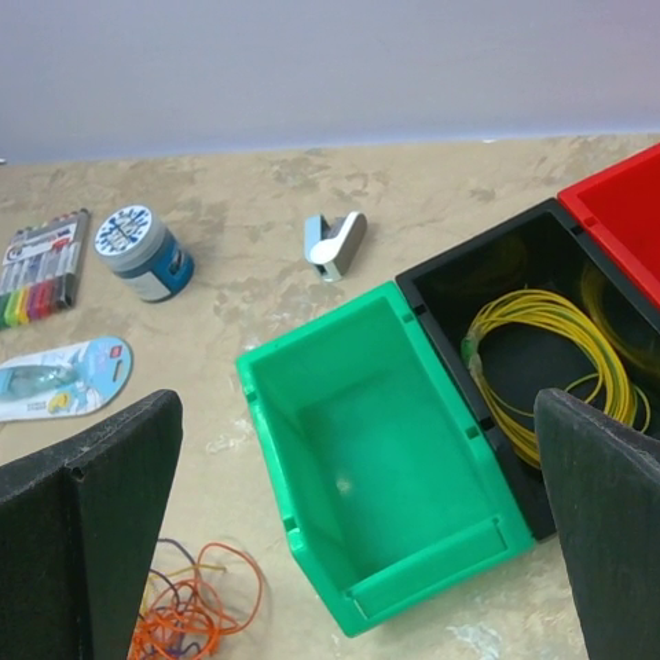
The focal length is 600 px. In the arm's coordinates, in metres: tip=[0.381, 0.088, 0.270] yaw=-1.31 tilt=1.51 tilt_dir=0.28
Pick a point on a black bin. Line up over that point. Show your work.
Black bin: pixel (535, 253)
Going straight down, the gripper lands at: (495, 605)
Error right in the image ≈ 0.062 m
Error up in the image ≈ 0.217 m
Image right, in the arm's axes = (cos(yaw), sin(yaw)) = (cos(-1.31), sin(-1.31)) = (0.258, -0.966)
Image up, in the arm's axes = (-sin(yaw), cos(yaw)) = (0.966, 0.258)
Move = error right * image right + error up * image up = 0.062 * (0.258, -0.966) + 0.217 * (0.966, 0.258) = (0.226, -0.004) m
New position = tip + move = (0.381, 0.088) + (0.226, -0.004) = (0.607, 0.084) m
Length of the move = sqrt(0.226^2 + (-0.004)^2) = 0.226 m
Already lined up (within 0.02 m)? 0.226 >= 0.02, so no
